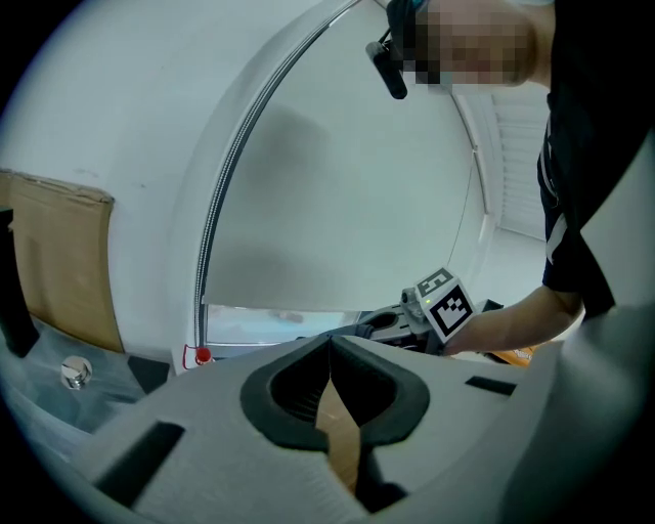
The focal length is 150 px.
Need to know if the spot at (x=256, y=307) is further from the camera than the spot at (x=203, y=255). Return a boolean.
true
Guess how far the spot at (x=335, y=243) is from the lens.
20.3 inches
I wonder if the spot at (x=220, y=334) is further away from the camera than the spot at (x=191, y=247). Return a boolean.
true
Give me the direct distance from the spot at (x=335, y=243) to the spot at (x=256, y=307).
12.7 inches
does the spot at (x=381, y=221) exceed 10 inches in distance from the camera
Return a boolean.
true
